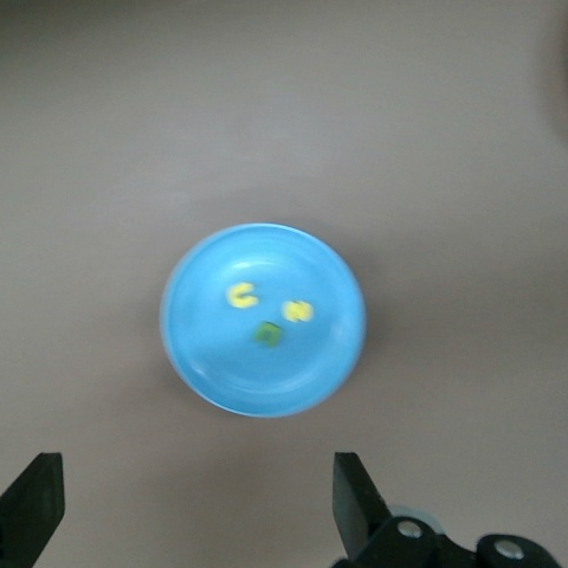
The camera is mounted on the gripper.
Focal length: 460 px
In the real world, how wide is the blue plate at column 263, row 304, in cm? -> 20.1 cm
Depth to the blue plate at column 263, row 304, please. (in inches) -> 18.5 in
